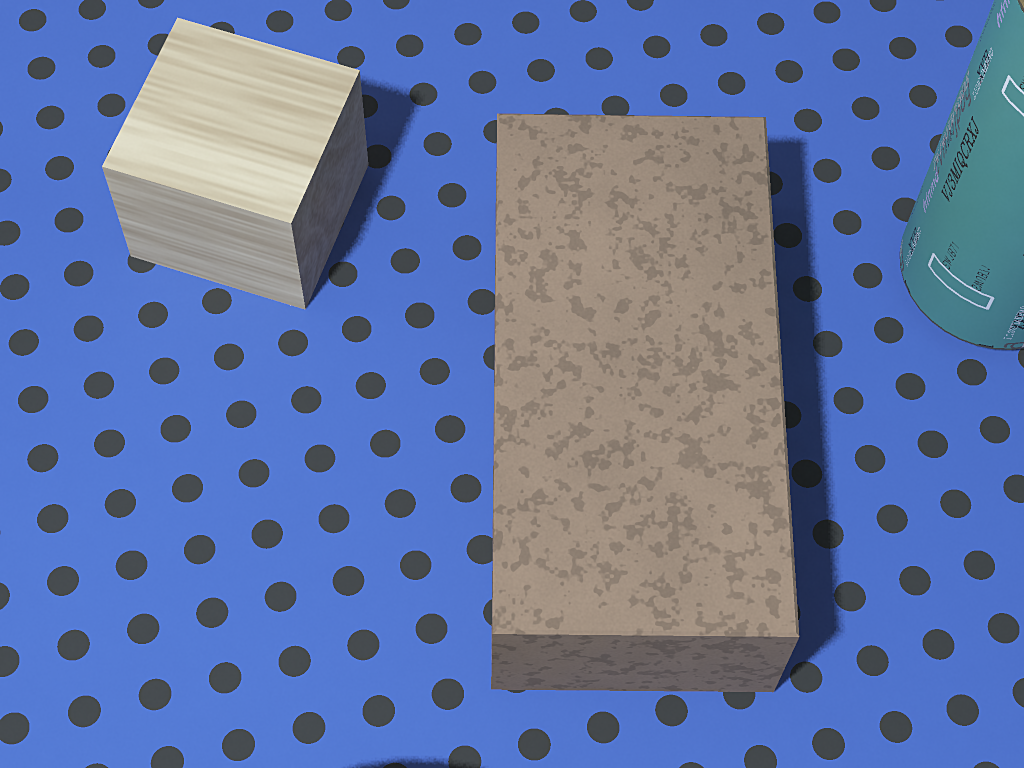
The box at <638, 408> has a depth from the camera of 46.9 cm.
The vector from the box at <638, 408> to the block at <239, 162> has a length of 12.2 cm.
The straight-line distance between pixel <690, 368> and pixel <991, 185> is 8.5 cm.
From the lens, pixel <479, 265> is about 53.7 cm away.
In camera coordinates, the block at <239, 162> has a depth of 49.6 cm.
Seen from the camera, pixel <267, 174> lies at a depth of 49.5 cm.
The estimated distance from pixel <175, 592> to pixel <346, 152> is 12.6 cm.
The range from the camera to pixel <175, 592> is 49.3 cm.
